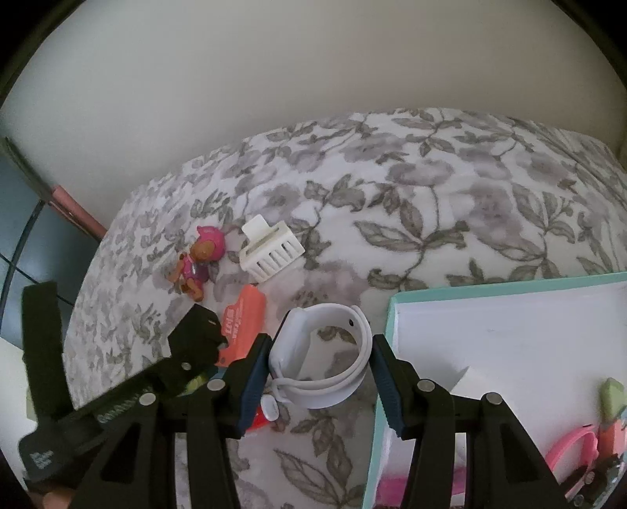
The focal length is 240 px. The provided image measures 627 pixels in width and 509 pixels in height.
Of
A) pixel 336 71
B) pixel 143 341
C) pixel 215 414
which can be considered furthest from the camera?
pixel 336 71

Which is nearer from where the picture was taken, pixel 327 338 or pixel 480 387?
pixel 480 387

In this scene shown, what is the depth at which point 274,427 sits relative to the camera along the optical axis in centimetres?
15.1

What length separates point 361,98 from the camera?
1.022 feet

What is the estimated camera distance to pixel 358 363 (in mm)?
102

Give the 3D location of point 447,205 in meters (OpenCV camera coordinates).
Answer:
(0.112, -0.061, 0.181)

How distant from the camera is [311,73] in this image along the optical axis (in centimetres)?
28.7

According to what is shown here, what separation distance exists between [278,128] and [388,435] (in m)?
0.48

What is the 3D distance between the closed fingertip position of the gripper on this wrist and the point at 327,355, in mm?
42

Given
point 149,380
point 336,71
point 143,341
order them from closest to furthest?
point 149,380 < point 143,341 < point 336,71

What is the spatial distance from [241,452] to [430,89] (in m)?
0.50

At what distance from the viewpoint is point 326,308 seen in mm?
132

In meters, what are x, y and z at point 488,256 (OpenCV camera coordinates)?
(0.132, -0.015, 0.152)

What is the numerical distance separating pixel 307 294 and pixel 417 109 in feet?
1.01

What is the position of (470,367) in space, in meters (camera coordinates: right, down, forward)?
(0.082, 0.050, 0.104)

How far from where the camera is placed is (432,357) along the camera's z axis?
0.14 m

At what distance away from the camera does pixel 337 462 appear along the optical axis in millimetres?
127

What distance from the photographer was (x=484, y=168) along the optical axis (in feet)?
0.61

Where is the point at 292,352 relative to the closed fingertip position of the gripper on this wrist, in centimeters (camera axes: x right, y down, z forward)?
(-1.3, 0.1, -1.7)

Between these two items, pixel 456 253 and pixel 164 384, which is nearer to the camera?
pixel 164 384

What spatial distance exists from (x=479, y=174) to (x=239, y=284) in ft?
0.86

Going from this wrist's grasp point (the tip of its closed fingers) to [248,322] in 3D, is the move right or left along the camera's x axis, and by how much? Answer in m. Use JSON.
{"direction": "left", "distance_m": 0.055}

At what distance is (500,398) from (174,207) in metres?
0.49

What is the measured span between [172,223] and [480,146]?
1.505 feet

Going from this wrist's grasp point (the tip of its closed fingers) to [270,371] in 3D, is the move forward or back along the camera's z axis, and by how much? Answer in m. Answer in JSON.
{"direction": "back", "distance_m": 0.027}

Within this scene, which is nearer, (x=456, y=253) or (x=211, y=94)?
(x=456, y=253)

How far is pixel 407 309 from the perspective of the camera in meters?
0.15
